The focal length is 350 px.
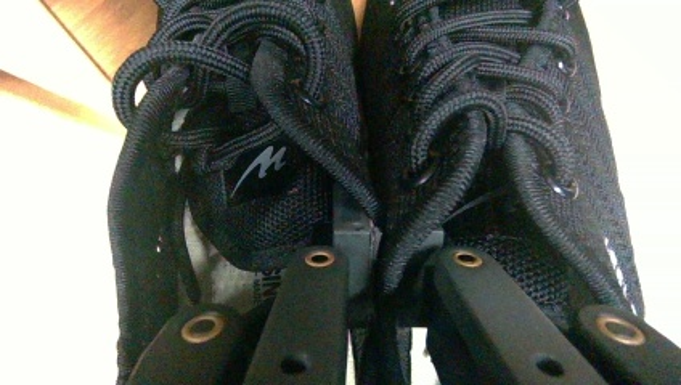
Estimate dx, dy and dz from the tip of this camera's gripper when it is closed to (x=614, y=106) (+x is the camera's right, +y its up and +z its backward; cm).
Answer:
(14.4, 5.6, -8.1)

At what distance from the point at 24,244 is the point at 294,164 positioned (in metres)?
0.210

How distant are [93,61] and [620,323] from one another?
0.268m

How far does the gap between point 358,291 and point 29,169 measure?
23.4 centimetres

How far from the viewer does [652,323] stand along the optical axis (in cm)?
18.2

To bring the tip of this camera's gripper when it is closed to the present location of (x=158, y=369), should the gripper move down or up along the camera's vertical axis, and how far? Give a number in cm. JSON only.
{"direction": "down", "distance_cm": 1.8}

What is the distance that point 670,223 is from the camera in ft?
0.610

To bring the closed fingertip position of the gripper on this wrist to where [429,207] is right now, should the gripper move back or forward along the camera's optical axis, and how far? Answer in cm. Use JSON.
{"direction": "back", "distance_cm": 3.5}

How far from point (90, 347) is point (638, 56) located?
352 millimetres

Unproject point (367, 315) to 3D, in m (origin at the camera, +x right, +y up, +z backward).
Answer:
(0.006, -0.030, -0.084)

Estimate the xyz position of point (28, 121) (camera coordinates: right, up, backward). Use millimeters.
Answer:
(-193, 44, -213)

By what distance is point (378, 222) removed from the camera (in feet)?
0.282

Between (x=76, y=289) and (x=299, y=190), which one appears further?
(x=76, y=289)

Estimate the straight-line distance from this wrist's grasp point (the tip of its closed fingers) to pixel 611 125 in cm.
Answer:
16.9

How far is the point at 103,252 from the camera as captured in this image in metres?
0.202

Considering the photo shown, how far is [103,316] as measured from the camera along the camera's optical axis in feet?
0.650

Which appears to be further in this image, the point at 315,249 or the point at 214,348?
the point at 315,249

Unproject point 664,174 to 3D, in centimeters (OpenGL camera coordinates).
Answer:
(17.6, 1.0, -18.9)

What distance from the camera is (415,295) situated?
8.3cm

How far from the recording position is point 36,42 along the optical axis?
0.700 feet

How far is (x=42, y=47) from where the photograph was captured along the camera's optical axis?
0.212 m

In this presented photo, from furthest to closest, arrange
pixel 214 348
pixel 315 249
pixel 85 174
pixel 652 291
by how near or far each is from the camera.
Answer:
pixel 85 174 → pixel 652 291 → pixel 315 249 → pixel 214 348

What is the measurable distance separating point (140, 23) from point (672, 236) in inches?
12.81

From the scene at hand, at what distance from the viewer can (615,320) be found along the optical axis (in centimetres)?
5.9

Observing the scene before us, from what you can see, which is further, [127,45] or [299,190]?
[127,45]

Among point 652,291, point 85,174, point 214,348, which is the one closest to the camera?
point 214,348
